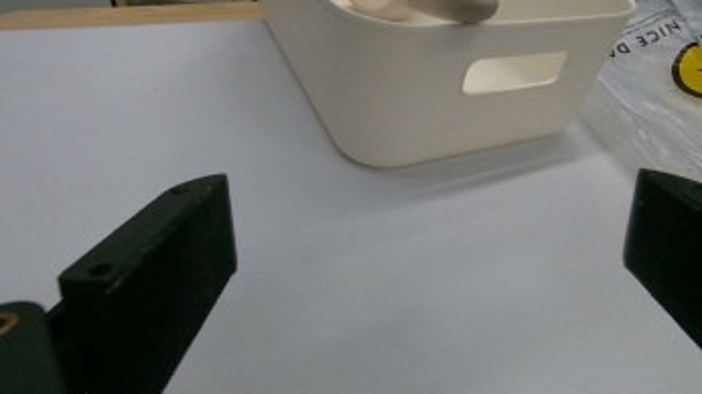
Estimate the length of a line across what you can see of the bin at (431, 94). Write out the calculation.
Real size ≈ 22.2 cm
Edges: (278, 44), (613, 44)
Size in the image = 613 - 278 = 335 px
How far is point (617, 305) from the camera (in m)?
0.207
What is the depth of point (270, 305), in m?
0.187
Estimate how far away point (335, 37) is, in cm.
21.5
